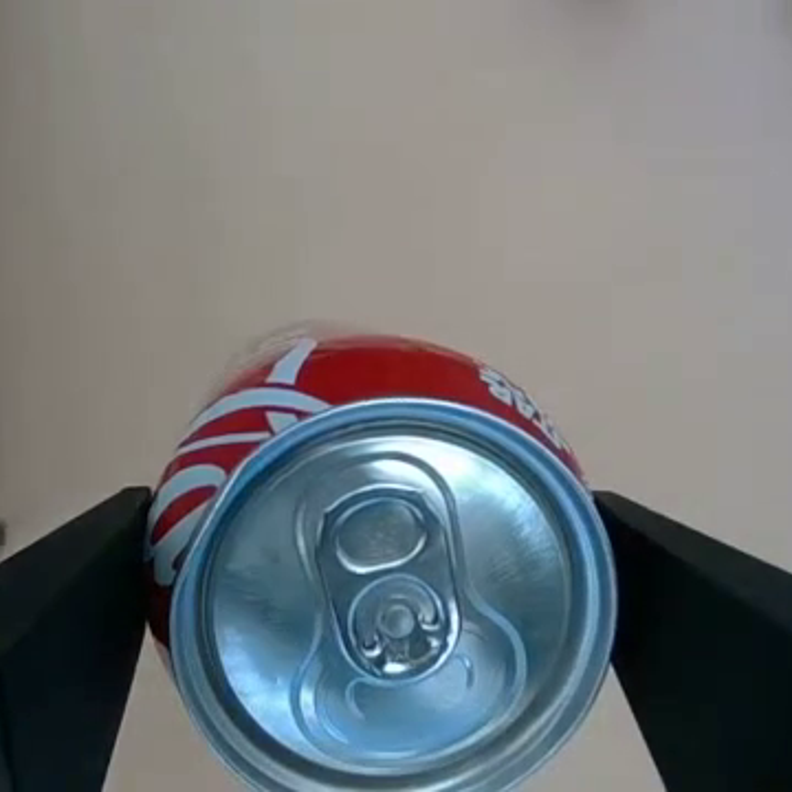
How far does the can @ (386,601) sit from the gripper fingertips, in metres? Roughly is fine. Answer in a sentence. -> Measured at the fingertips, my distance to the can @ (386,601) is 0.02 m.
